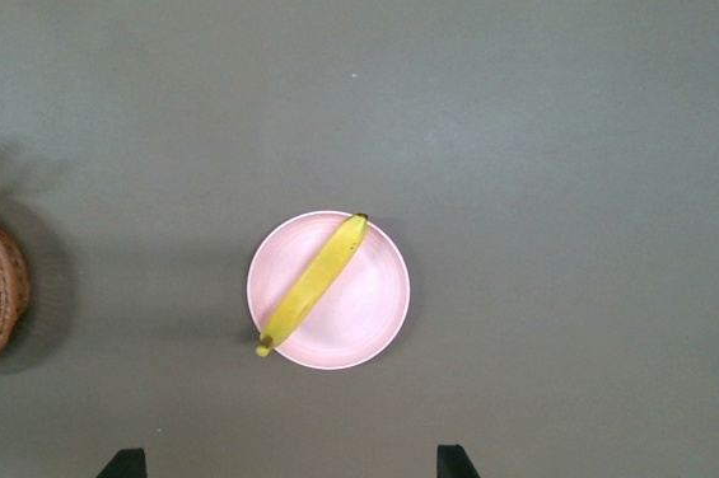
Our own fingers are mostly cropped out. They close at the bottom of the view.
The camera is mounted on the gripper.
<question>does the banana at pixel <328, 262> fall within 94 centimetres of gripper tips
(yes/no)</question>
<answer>Yes</answer>
